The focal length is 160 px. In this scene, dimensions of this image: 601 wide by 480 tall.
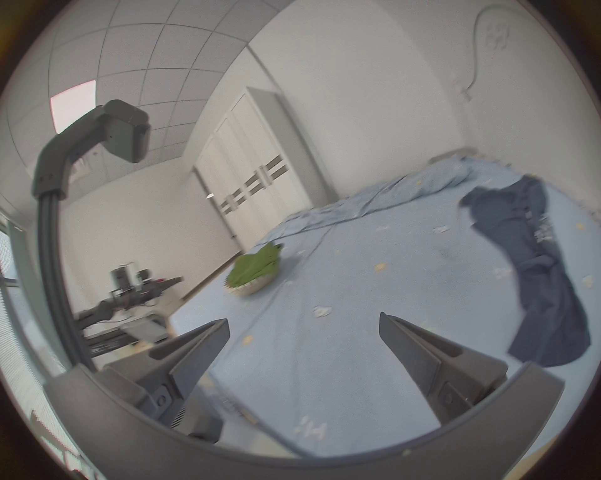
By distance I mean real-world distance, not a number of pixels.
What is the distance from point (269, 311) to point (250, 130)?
1803 millimetres

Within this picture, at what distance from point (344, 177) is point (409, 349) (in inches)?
78.58

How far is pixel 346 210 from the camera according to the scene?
926 mm

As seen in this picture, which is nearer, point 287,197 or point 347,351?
point 347,351

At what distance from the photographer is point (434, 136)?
1.104 metres

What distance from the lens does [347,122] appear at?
1.470 m

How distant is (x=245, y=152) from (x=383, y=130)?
5.008ft

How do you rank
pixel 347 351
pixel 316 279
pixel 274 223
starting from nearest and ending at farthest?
1. pixel 347 351
2. pixel 316 279
3. pixel 274 223

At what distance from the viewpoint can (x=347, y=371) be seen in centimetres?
21.8

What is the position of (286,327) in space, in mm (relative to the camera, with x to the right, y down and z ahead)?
(-33, 223, 385)

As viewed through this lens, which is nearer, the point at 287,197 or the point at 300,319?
the point at 300,319

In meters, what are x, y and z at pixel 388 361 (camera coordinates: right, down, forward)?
(0.141, 0.191, 0.199)

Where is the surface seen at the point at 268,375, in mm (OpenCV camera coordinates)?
(-64, 278, 270)

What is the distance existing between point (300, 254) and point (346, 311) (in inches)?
18.19

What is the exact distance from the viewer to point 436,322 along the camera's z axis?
0.671ft

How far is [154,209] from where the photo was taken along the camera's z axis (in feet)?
8.476

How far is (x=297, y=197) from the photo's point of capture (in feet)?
5.516

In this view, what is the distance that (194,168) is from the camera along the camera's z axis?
3282 millimetres

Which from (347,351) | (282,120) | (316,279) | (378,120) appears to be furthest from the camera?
(282,120)

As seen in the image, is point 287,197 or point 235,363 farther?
point 287,197

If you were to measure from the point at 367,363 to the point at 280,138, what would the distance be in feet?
5.951

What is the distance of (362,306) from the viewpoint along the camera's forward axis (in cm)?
33.2

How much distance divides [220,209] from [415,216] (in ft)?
8.793
